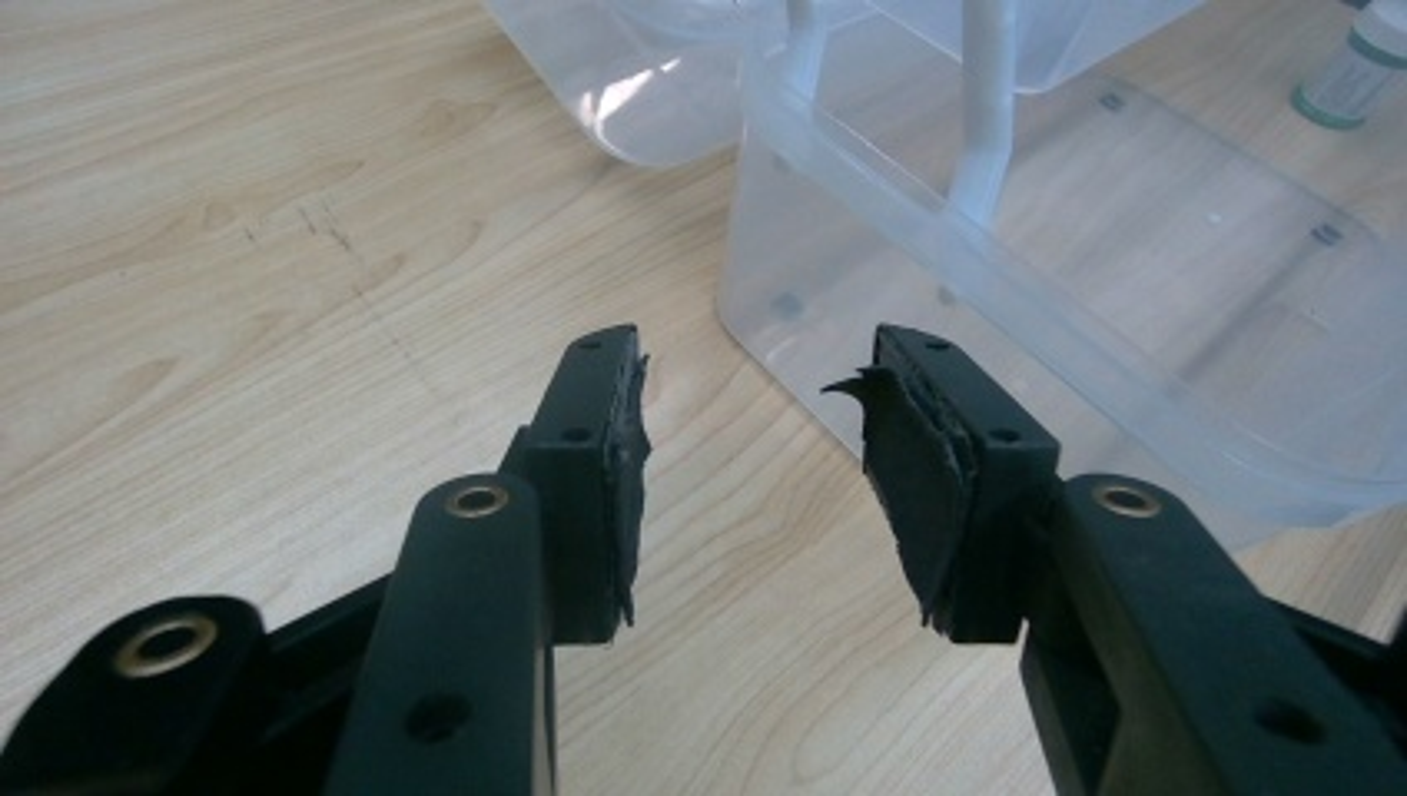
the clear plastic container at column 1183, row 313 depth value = 0.304 m
